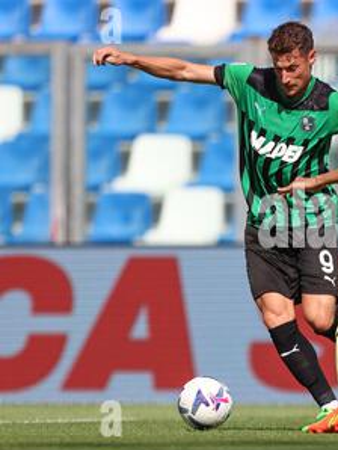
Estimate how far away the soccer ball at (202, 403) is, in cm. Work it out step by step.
Opposite edges: (177, 403), (233, 403)
Physical size ≈ 31.1 cm
Size in pixels = 233 - 177 = 56 px
Focal length ≈ 2010 px
Distance = focal length × physical size / size in pixels = 2010 × 31.1 / 56 = 1116.3 cm
